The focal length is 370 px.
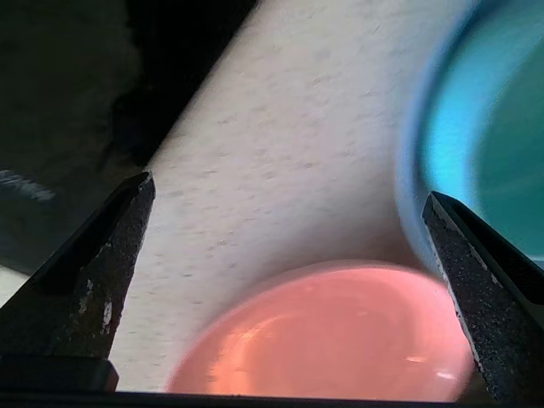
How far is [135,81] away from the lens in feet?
0.465

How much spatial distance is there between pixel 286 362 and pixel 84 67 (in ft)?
0.662

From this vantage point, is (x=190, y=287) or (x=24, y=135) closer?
(x=24, y=135)

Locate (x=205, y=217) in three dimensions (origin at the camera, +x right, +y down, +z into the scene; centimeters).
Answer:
(-3.3, 0.7, 18.0)

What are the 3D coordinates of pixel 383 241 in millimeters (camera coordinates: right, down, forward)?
(64, 21, 216)

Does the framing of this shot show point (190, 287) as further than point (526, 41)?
Yes

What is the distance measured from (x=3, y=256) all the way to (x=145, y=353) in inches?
3.67

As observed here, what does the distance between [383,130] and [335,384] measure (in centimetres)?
18.4

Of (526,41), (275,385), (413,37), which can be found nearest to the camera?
(526,41)

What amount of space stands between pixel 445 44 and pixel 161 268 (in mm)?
171

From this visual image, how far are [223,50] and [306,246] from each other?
4.29 inches

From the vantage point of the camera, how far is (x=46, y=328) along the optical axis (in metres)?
0.064

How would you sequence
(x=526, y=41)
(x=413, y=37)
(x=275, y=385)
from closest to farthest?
(x=526, y=41), (x=413, y=37), (x=275, y=385)

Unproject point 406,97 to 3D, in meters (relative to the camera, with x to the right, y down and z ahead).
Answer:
(0.063, -0.050, 0.176)

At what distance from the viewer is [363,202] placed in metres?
0.199

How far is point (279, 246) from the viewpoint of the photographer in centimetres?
19.9

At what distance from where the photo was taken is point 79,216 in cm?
15.8

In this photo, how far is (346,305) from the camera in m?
0.226

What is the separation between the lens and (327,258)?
212 mm

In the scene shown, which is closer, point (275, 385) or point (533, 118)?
point (533, 118)

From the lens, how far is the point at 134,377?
0.695ft

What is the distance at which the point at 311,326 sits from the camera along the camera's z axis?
0.227 metres

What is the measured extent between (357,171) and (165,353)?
0.150 m
